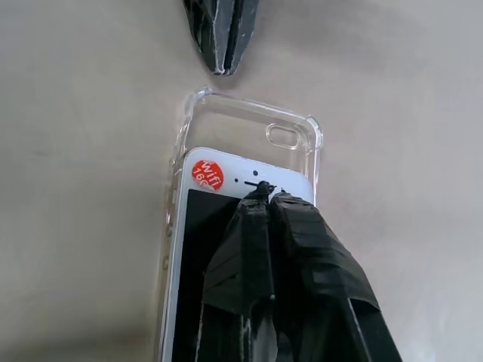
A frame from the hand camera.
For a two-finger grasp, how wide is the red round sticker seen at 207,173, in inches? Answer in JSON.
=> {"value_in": 0.4}
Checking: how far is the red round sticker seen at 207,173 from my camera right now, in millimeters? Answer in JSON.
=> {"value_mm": 99}
